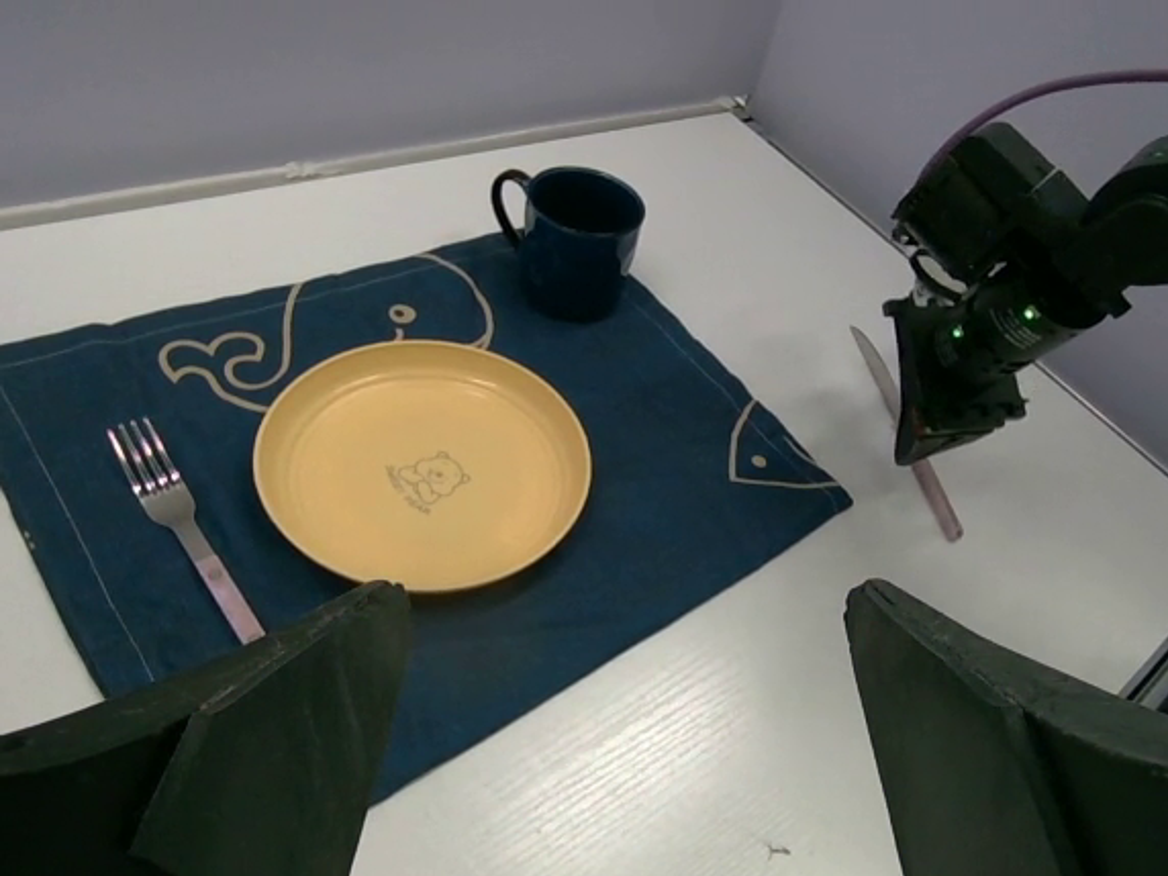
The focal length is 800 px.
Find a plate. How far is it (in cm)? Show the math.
Pixel: (423, 464)
Opposite edges: (254, 466), (591, 466)
Size in the image = 591 - 254 = 337 px
Actual size ≈ 19.7 cm
Distance from the camera = focal length · actual size / size in the image = 800 · 19.7 / 337 = 46.8 cm
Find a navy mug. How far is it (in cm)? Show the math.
Pixel: (578, 239)
Opposite edges: (568, 168), (568, 319)
Size in the image = 319 - 168 = 151 px
Actual size ≈ 11.4 cm
Distance from the camera = focal length · actual size / size in the image = 800 · 11.4 / 151 = 60.4 cm
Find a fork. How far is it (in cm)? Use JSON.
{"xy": [156, 480], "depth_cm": 45.5}
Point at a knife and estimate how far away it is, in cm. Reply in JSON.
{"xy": [923, 470], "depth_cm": 62.4}
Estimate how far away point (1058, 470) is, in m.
0.672
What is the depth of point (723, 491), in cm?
55.9
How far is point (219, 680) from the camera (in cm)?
9.4
